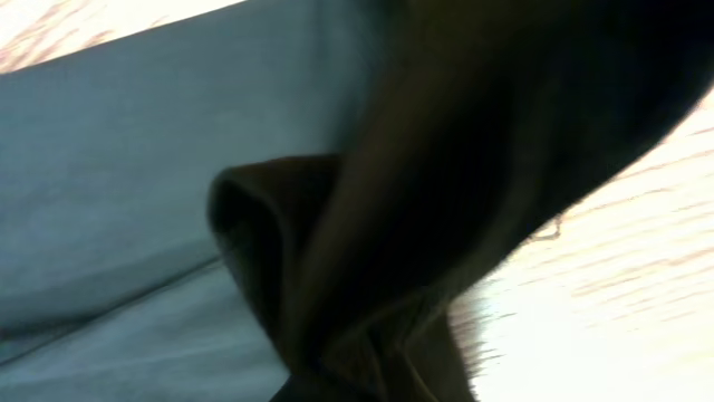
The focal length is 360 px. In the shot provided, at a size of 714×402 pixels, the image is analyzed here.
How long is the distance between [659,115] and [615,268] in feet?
0.203

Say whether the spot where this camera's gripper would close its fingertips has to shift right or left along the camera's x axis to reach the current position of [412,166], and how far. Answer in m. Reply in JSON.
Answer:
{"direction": "right", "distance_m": 0.023}

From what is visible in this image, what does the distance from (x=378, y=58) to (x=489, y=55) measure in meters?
0.041

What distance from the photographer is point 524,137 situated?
0.141 meters

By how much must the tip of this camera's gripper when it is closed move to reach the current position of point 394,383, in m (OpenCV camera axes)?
(0.007, -0.005, -0.036)

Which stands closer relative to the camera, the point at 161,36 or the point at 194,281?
the point at 161,36

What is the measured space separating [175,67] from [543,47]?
0.457 ft

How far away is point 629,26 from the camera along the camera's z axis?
123 millimetres

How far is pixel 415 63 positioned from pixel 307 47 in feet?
0.136

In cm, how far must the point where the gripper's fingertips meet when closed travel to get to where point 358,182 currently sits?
6.5

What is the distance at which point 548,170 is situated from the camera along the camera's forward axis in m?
0.142

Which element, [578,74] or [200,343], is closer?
[578,74]

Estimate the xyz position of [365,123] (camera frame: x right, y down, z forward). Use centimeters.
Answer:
(0.5, -3.0, 14.2)

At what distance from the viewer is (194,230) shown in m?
0.159

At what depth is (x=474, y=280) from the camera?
15.6 cm

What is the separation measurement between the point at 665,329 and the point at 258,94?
19.8cm

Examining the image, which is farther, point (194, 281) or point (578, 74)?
point (194, 281)

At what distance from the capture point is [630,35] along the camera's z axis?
0.124 meters

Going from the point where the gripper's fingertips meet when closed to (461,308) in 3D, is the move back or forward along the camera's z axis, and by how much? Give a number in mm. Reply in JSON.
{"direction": "forward", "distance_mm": 66}

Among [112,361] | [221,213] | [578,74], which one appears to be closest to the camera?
[578,74]

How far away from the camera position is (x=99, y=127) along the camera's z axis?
0.489 ft

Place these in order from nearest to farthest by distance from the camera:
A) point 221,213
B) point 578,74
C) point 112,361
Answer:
point 578,74 < point 221,213 < point 112,361

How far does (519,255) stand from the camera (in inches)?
5.95

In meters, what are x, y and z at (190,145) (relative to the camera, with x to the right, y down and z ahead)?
(-0.068, -0.022, 0.150)

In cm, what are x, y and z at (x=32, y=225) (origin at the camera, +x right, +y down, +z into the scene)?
(-14.4, 1.1, 16.1)

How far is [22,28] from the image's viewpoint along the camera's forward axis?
0.468 ft

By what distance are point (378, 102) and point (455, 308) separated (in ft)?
0.315
